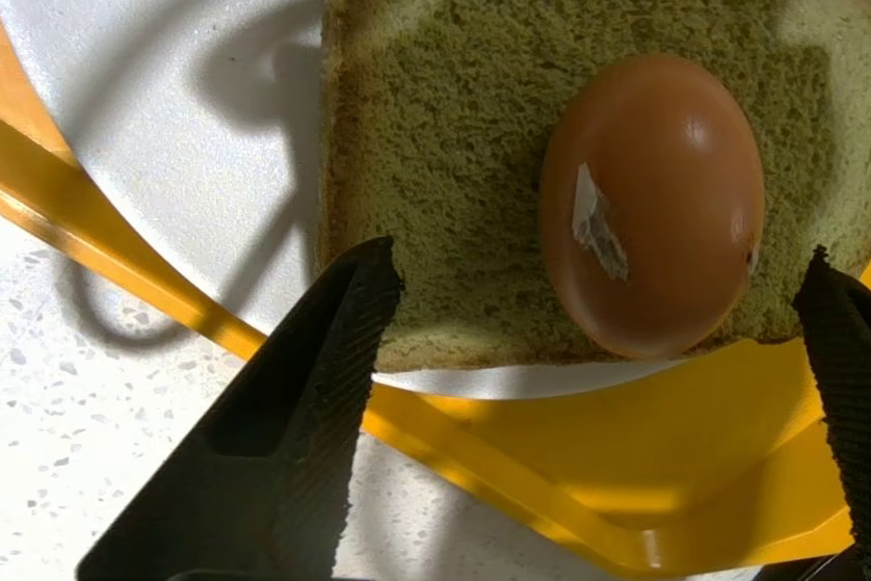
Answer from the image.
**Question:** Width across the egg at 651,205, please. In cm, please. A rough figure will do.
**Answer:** 4

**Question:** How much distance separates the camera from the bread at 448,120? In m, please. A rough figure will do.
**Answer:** 0.13

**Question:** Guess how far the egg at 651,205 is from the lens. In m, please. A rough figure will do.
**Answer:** 0.11

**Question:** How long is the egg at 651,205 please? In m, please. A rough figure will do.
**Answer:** 0.05

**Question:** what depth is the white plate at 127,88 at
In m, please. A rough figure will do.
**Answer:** 0.12

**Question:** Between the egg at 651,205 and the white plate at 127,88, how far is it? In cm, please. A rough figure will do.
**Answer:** 10

